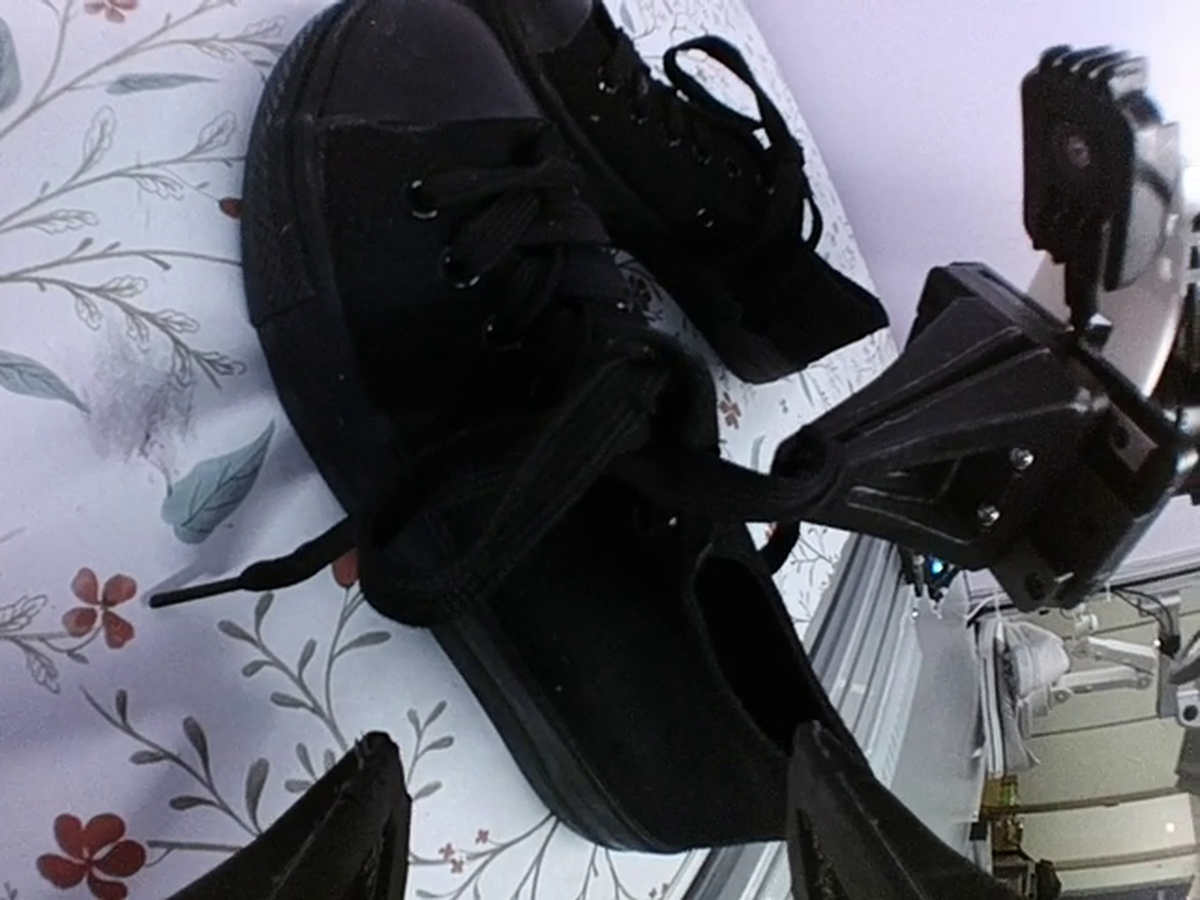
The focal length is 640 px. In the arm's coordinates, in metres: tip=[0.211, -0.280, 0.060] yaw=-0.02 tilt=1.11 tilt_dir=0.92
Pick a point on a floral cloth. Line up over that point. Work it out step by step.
Floral cloth: pixel (160, 732)
Spot straight below the gripper: (400, 733)
Offset right in the image ~ -0.055 m
Offset up in the image ~ -0.002 m
Image right, in the arm's axes = (cos(yaw), sin(yaw)) = (cos(-0.02), sin(-0.02)) = (1.000, -0.020)
Image up, in the arm's axes = (-sin(yaw), cos(yaw)) = (0.020, 1.000)
Move = offset right * image right + offset up * image up = -0.055 * (1.000, -0.020) + (-0.002) * (0.020, 1.000) = (-0.055, -0.001) m
Target = tip + move = (0.211, -0.280) + (-0.055, -0.001) = (0.156, -0.281) m
Length of the move = sqrt((-0.055)**2 + (-0.001)**2) = 0.055 m
Lined up before the move (within 0.02 m)? 0.055 >= 0.02, so no
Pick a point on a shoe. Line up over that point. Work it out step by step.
Shoe: pixel (709, 205)
Spot straight below the gripper: (400, 733)
Offset right in the image ~ 0.080 m
Offset up in the image ~ 0.175 m
Image right, in the arm's axes = (cos(yaw), sin(yaw)) = (cos(-0.02), sin(-0.02)) = (1.000, -0.020)
Image up, in the arm's axes = (-sin(yaw), cos(yaw)) = (0.020, 1.000)
Move = offset right * image right + offset up * image up = 0.080 * (1.000, -0.020) + 0.175 * (0.020, 1.000) = (0.084, 0.173) m
Target = tip + move = (0.211, -0.280) + (0.084, 0.173) = (0.295, -0.107) m
Length of the move = sqrt(0.084**2 + 0.173**2) = 0.192 m
Lined up before the move (within 0.02 m)? 0.192 >= 0.02, so no
